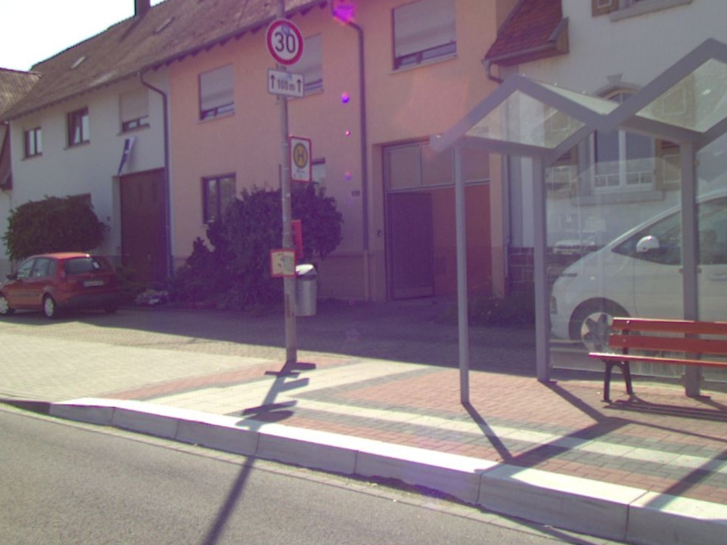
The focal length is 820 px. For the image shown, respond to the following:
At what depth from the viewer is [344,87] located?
18.0 meters

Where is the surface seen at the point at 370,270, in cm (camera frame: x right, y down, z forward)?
(13, -4, 1782)

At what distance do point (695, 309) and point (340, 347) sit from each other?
4.98m

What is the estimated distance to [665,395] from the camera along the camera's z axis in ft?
24.9

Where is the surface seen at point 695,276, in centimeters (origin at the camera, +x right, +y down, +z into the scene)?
(355, 4, 885)

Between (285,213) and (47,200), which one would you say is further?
(47,200)

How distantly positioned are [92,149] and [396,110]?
14665 mm

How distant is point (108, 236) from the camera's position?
2699 centimetres

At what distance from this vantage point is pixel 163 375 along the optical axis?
9.89 metres

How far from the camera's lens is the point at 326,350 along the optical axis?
39.1 ft

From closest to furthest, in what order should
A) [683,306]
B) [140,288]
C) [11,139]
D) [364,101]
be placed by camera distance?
[683,306] → [364,101] → [140,288] → [11,139]

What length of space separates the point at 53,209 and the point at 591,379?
68.9 feet

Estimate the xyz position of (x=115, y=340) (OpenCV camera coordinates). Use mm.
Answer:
(-4435, 1167, 14490)

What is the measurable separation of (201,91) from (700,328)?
17988 mm

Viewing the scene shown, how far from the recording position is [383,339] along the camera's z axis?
1245cm

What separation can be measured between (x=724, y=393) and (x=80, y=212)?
22.3 metres

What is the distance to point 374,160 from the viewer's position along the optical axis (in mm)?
17744

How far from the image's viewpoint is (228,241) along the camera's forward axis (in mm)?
17186

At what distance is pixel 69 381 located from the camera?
9.87 metres

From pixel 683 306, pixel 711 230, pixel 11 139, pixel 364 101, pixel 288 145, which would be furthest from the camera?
pixel 11 139

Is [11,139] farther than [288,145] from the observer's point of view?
Yes

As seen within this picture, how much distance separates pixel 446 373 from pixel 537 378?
1053mm

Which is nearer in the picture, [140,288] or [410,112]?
[410,112]
